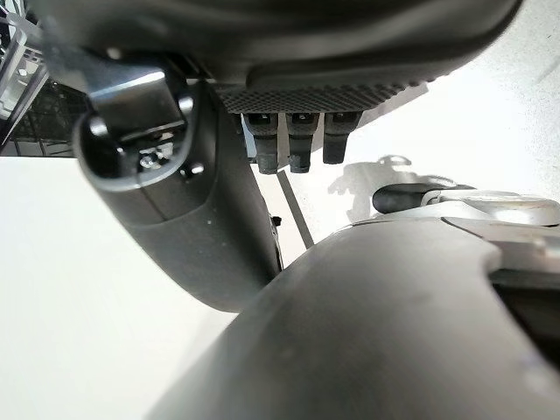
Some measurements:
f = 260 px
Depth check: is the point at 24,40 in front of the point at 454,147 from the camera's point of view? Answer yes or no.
Yes
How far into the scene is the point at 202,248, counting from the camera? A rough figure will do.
Approximately 66 mm
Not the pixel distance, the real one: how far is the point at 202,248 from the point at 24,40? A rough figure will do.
Approximately 305 mm
